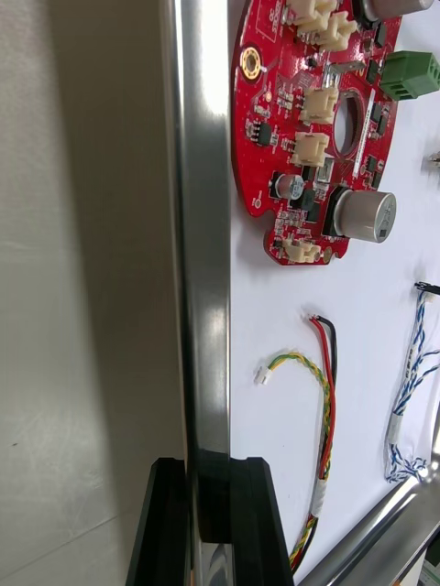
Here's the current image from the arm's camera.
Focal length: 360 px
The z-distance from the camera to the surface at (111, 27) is 8.7 cm.
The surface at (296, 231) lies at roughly 13.2 cm from the camera.
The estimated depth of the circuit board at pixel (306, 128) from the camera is 12.1 cm.
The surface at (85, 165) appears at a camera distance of 9.2 cm.
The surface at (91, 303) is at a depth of 10.3 cm.
